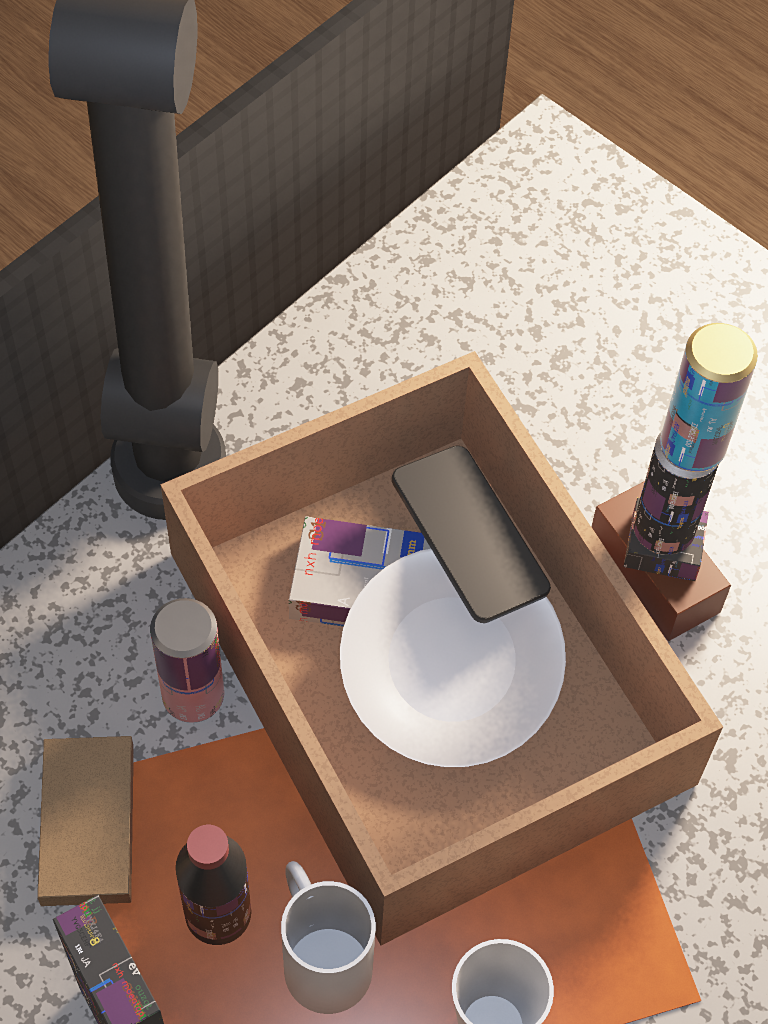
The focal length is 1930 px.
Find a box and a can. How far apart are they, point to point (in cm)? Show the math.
Box: at (86, 821), depth ≈ 155.7 cm
Can: at (188, 659), depth ≈ 152.0 cm
Gap in the image plane ≈ 15.9 cm
Depth gap = 155.7 − 152.0 = 3.7 cm
Distance = √(gap in the image plane² + depth gap²) = √(15.9² + 3.7²) = 16.3 cm
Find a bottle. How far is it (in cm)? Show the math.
Position in the image: (213, 886)
Edges: (179, 888), (247, 881)
Size in the image = √((247 − 179)² + (888 − 881)²) = 68 px
True size ≈ 5.1 cm
Depth = focal length × true size / size in the image = 1930 × 5.1 / 68 = 144.8 cm
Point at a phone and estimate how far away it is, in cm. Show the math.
Position in the image: (470, 534)
Edges: (425, 457), (516, 609)
Size in the image = √((516 − 425)² + (609 − 457)²) = 177 px
True size ≈ 15.7 cm
Depth = focal length × true size / size in the image = 1930 × 15.7 / 177 = 171.2 cm
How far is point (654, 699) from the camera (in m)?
1.59
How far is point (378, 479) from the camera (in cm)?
174.8
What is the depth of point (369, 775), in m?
1.60
